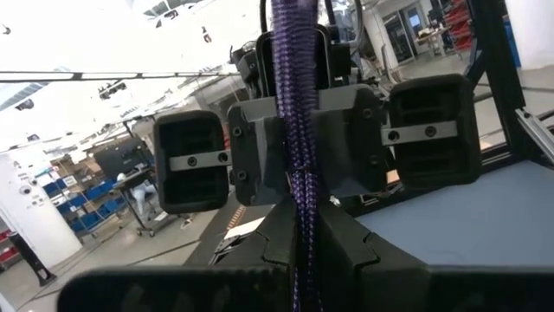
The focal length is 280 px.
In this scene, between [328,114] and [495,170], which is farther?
[495,170]

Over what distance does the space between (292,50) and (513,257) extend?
478 mm

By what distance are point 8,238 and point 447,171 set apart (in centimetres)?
506.9

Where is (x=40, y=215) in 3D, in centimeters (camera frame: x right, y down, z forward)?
(-333.5, 78.3, 385.9)

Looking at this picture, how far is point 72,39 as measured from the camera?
340.6 cm

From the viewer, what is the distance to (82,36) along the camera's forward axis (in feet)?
11.341

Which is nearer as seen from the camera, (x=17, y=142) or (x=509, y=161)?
(x=509, y=161)

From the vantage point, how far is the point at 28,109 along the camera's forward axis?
12.453 feet

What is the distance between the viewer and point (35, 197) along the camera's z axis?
3829mm

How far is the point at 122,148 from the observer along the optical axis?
4111 mm

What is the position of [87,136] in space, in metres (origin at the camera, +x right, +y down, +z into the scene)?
(-3.021, -0.356, 4.374)

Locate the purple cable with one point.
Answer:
(296, 173)

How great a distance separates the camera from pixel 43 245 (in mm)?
3853

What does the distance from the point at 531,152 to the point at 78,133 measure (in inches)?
204.77

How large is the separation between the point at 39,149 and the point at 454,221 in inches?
199.23

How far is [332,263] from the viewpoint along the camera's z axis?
0.072 m

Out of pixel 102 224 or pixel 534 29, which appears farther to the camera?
pixel 102 224

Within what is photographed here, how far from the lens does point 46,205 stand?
392.9cm
